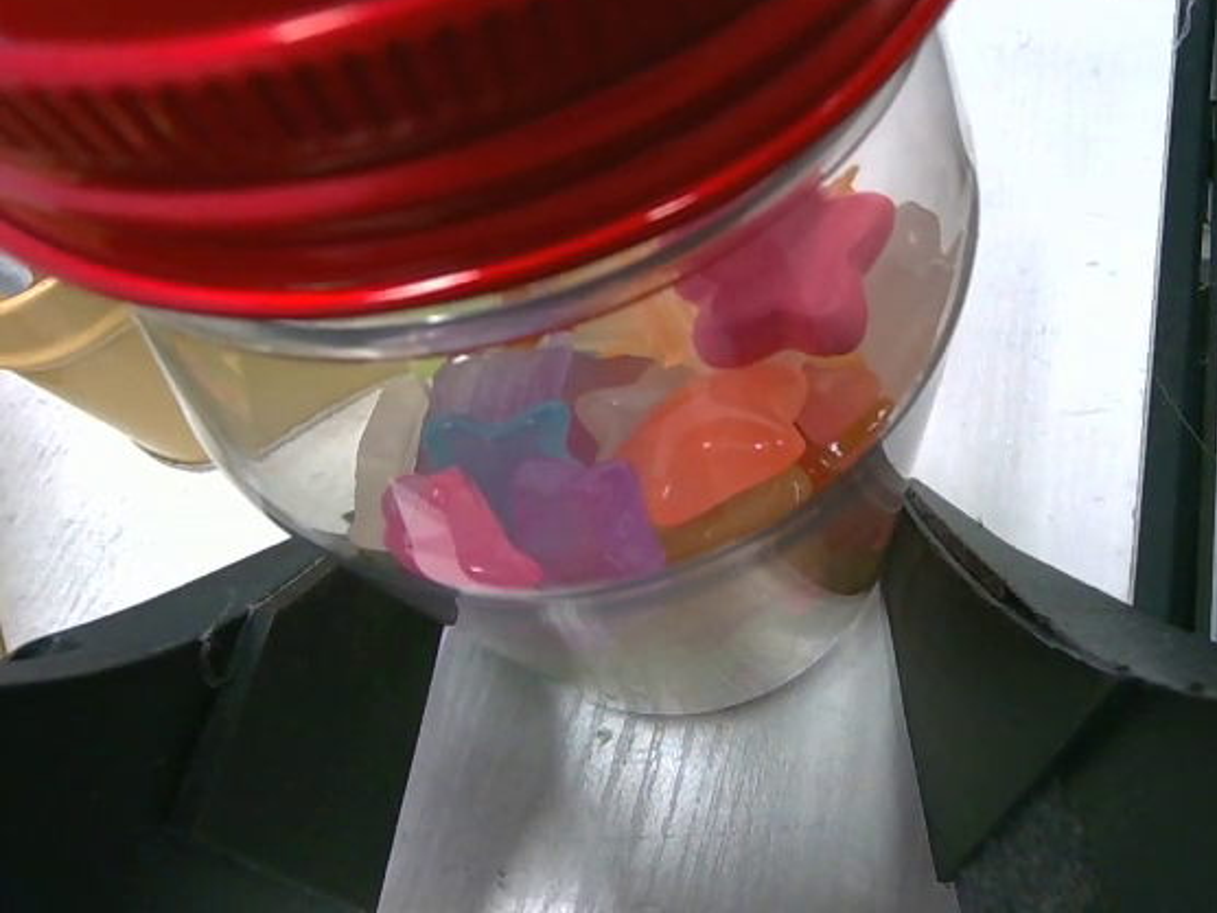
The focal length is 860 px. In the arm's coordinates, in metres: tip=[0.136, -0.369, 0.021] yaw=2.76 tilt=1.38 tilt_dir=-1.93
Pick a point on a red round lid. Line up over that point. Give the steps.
Red round lid: at (303, 90)
Going straight down, the gripper lands at: (675, 517)
Offset right in the image ≈ -0.001 m
Offset up in the image ≈ -0.025 m (as if seen from straight overhead; perspective puts the point's pixel above the landing spot)
Image right, in the arm's axes = (cos(yaw), sin(yaw)) = (cos(2.76), sin(2.76)) = (-0.928, 0.372)
Image up, in the arm's axes = (-sin(yaw), cos(yaw)) = (-0.372, -0.928)
Move = offset right * image right + offset up * image up = -0.001 * (-0.928, 0.372) + (-0.025) * (-0.372, -0.928) = (0.010, 0.023) m
Goal = tip + move = (0.136, -0.369) + (0.010, 0.023) = (0.146, -0.346) m
Length of the move = sqrt(0.010^2 + 0.023^2) = 0.025 m
Already lined up (within 0.02 m)? 0.025 >= 0.02, so no
